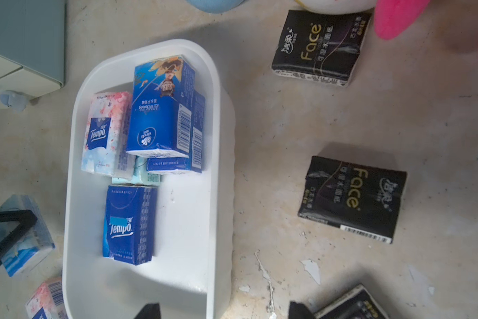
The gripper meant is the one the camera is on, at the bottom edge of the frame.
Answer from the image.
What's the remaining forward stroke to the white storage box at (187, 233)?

133mm

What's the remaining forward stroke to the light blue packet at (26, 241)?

137mm

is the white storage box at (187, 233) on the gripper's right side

no

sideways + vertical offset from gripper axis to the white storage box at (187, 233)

left: 29mm and down: 61mm

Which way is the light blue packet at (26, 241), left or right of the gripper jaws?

left

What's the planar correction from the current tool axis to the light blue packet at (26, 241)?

left: 207mm and down: 76mm

